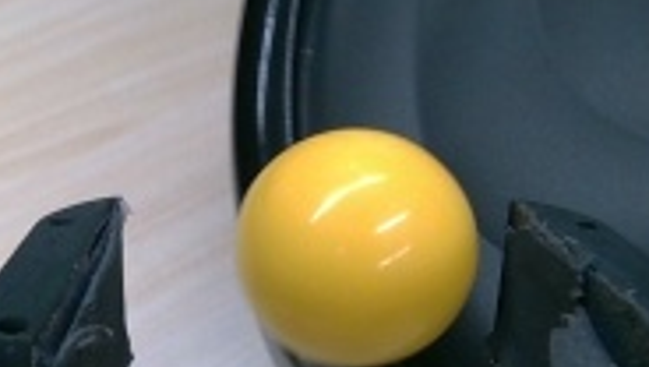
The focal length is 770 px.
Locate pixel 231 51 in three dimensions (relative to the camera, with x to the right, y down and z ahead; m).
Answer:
(-0.040, -0.055, 0.320)

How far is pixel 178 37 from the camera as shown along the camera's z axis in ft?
1.07

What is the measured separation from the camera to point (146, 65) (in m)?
0.31

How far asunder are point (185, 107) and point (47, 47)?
2.87 inches

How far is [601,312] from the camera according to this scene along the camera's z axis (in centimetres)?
8.3

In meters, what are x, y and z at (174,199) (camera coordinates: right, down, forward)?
(-0.055, 0.006, 0.272)

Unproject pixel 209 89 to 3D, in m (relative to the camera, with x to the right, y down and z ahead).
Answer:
(-0.047, -0.037, 0.306)

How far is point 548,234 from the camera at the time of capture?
0.308 ft

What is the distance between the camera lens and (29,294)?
0.247 ft

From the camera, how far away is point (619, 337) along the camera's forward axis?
0.08 m

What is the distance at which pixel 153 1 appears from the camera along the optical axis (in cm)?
33.9

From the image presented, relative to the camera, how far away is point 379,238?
93mm

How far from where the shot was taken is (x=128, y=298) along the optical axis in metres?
0.25
